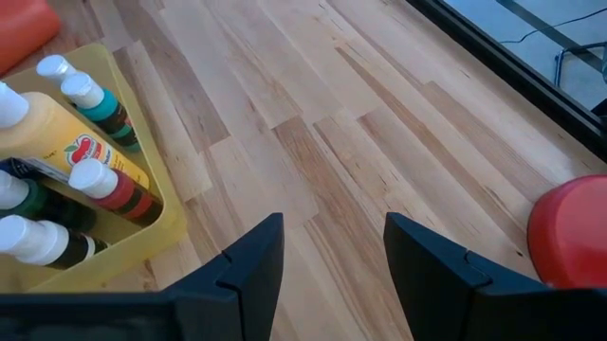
**Question:** Sideways and up-down adjustment to point the claw at the larger yellowish bottle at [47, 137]? A rough figure will do.
**Answer:** Left 0.20 meters, up 0.00 meters.

**Question:** In gripper-forward terms, how far away is the cap at [93, 178] from the tips? A rough figure will do.
**Answer:** 0.12 meters.

**Question:** Tell me the sideways distance I'd have to cover to line up with the cap at [93, 178]. A rough figure will do.
**Answer:** Left 0.18 meters.

